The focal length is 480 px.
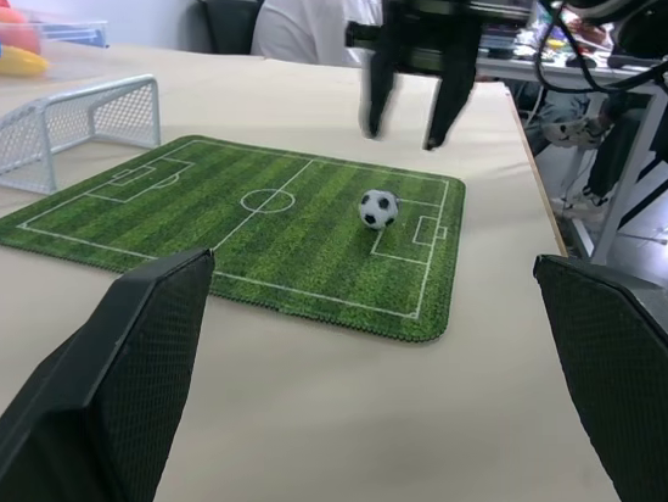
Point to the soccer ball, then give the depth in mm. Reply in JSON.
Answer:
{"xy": [379, 207], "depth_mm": 259}

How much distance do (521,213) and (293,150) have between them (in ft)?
0.59

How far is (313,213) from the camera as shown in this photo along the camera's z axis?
0.917 feet

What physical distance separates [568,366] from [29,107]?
288mm

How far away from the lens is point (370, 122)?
26.3 cm

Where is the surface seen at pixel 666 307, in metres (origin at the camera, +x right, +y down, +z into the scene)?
(0.049, 0.008, 0.069)

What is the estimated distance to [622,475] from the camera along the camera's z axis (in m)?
0.07

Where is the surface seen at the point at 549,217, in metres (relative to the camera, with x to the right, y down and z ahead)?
(0.138, -0.021, 0.303)

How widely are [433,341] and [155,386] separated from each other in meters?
0.14

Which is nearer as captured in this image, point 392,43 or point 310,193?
point 392,43

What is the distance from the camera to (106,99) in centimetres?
32.6

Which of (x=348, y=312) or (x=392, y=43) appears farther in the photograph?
(x=392, y=43)

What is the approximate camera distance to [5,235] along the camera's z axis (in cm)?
23.5

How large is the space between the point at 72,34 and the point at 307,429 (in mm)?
667

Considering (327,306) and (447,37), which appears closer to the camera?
(327,306)

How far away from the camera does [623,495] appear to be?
0.07m

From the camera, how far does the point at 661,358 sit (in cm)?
6.4

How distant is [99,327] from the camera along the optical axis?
0.216 ft
